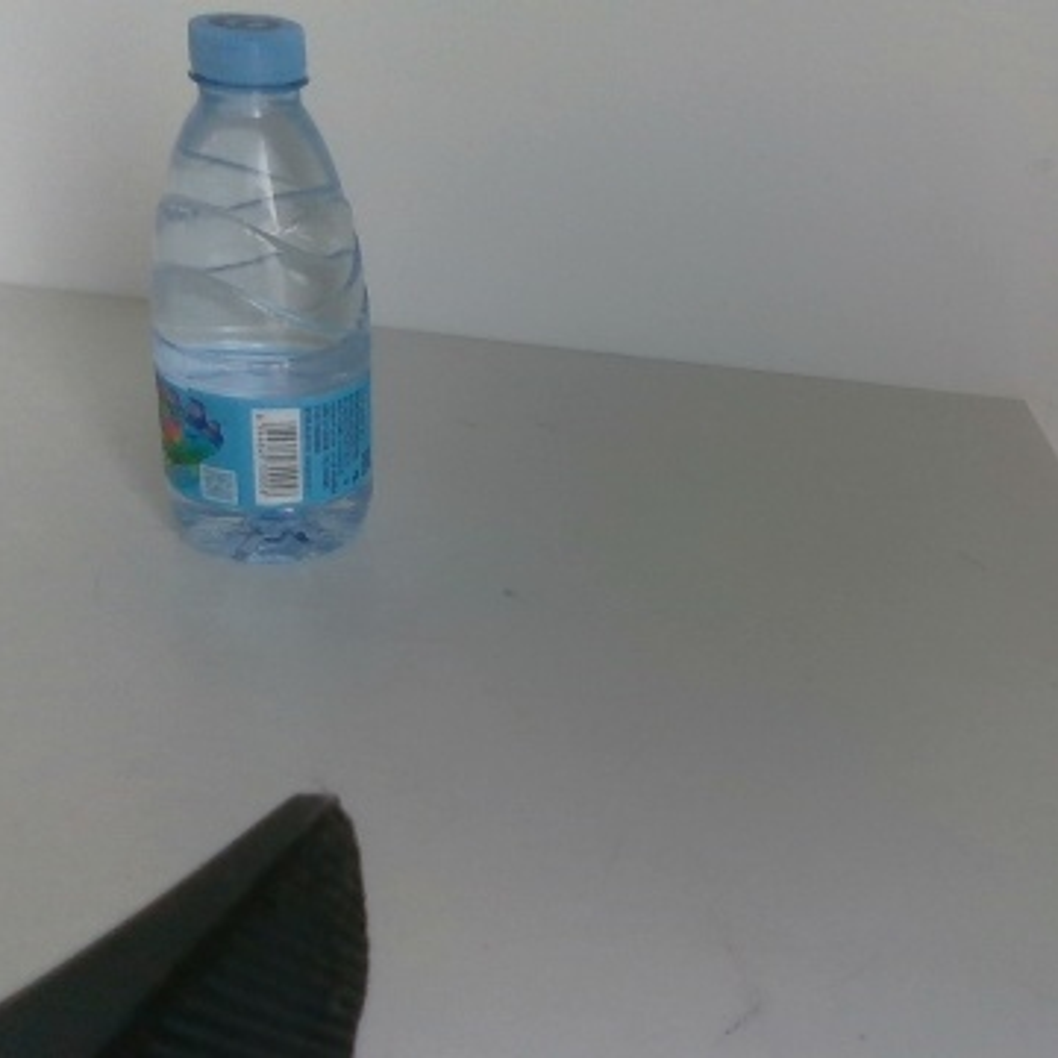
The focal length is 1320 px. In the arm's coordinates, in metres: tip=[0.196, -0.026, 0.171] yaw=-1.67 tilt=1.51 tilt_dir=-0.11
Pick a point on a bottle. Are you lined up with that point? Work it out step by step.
Bottle: pixel (260, 280)
Spot straight below the gripper: below the picture
Gap right in the picture ≈ -0.136 m
Gap up in the picture ≈ 0.301 m
Picture right, in the arm's axes = (cos(yaw), sin(yaw)) = (cos(-1.67), sin(-1.67)) = (-0.099, -0.995)
Picture up, in the arm's axes = (-sin(yaw), cos(yaw)) = (0.995, -0.099)
Move = gap right × picture right + gap up × picture up = -0.136 × (-0.099, -0.995) + 0.301 × (0.995, -0.099) = (0.313, 0.106) m
Target = tip + move = (0.196, -0.026) + (0.313, 0.106) = (0.509, 0.080) m
Distance to move = √(0.313² + 0.106²) = 0.330 m
Lined up (within 0.02 m)? 0.330 ≥ 0.02, so no
